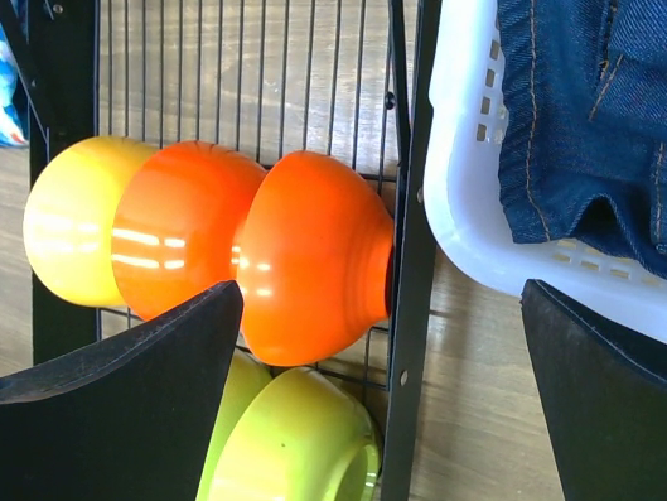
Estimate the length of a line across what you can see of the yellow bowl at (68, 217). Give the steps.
True size ≈ 9.9 cm
Edges: (66, 301), (99, 136)
Size in pixels = √((99 - 66)² + (301 - 136)²) = 168 px
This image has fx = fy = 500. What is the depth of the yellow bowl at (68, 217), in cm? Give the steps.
Depth = focal length × true size / size in pixels = 500 × 9.9 / 168 = 29.5 cm
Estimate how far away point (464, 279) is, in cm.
29.4
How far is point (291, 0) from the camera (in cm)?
31.6
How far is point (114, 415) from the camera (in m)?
0.083
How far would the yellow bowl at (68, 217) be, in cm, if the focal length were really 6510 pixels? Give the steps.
Depth = focal length × true size / size in pixels = 6510 × 9.9 / 168 = 383.6 cm
